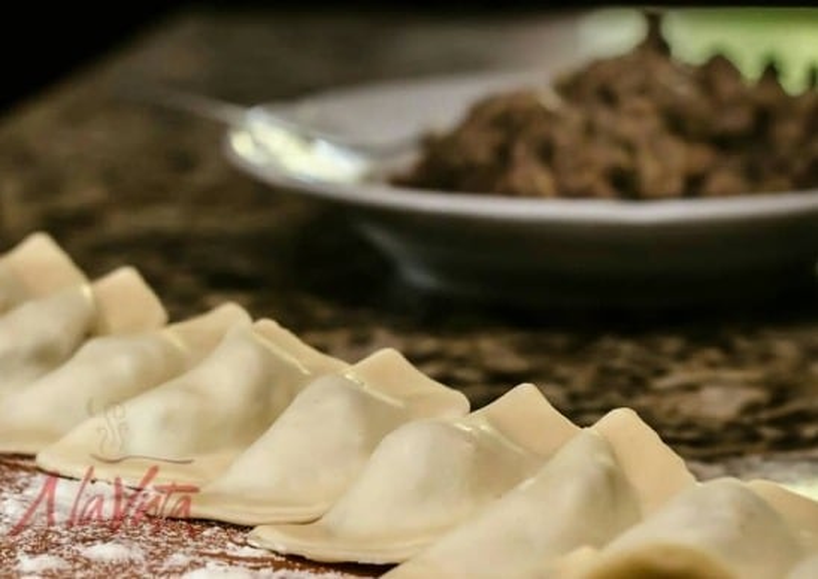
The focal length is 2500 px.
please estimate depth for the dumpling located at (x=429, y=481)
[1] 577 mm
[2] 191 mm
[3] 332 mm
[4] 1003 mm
[1] 577 mm
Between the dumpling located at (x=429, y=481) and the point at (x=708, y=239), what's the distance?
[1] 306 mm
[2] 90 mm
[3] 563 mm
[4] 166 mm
[4] 166 mm
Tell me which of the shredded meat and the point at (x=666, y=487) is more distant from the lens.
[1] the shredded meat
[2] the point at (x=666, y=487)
[1] the shredded meat
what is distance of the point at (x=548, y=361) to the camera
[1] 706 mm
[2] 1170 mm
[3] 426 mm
[1] 706 mm
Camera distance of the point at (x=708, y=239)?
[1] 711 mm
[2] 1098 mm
[1] 711 mm
